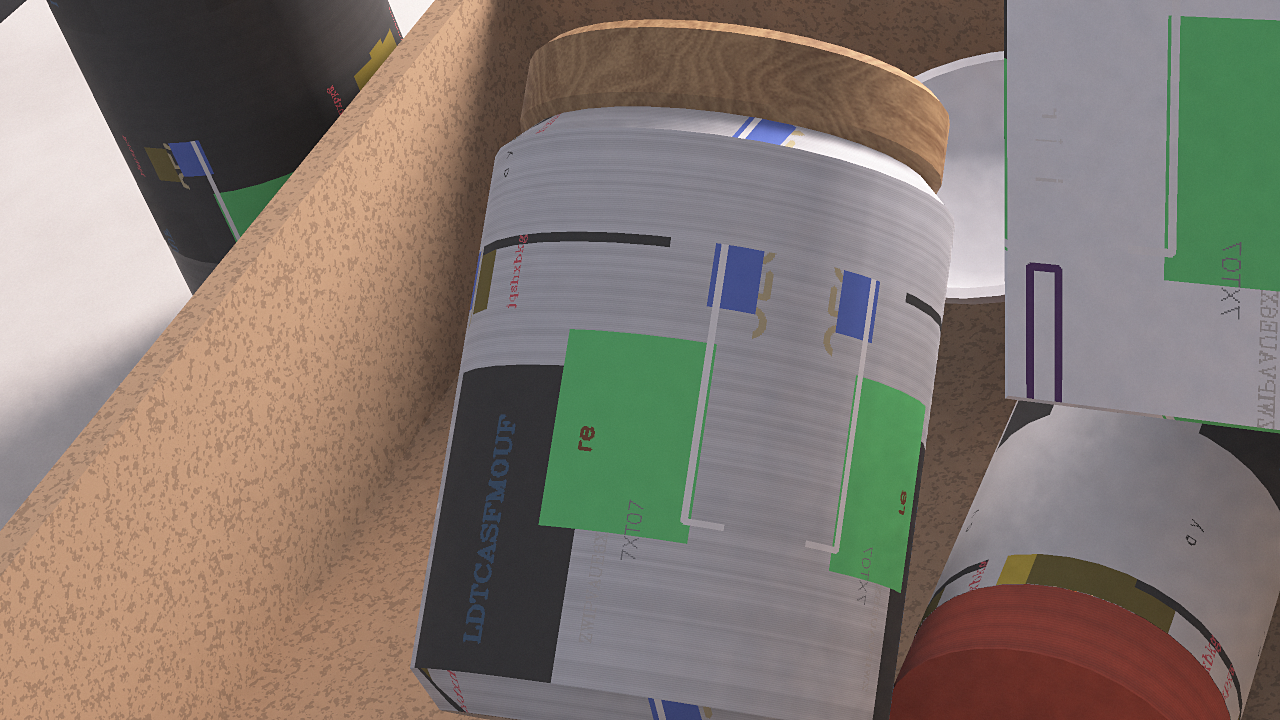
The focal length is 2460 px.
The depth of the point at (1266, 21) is 34.2 centimeters.
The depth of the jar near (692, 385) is 38.3 centimeters.
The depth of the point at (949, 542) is 50.7 centimeters.
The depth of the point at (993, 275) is 51.3 centimeters.
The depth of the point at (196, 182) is 59.4 centimeters.
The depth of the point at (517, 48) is 62.8 centimeters.
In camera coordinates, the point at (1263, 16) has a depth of 34.2 centimeters.
